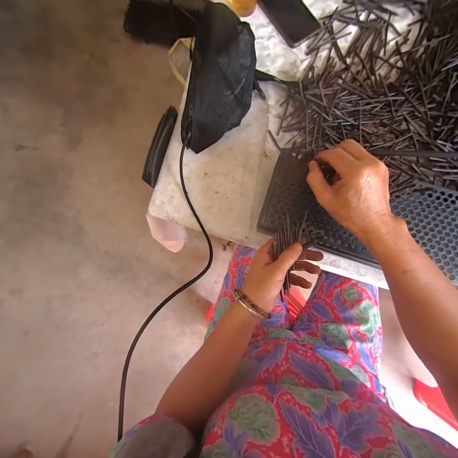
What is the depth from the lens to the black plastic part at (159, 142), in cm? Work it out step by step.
Edges: (172, 105), (147, 183)
Real span across the line of sight: about 16.5 cm
Span in pixels = sqrt((172 - 147)^2 + (183 - 105)^2) = 82 px
Focal length: about 210 px
Depth = focal length * real span / span in pixels = 210 * 16.5 / 82 = 42.3 cm
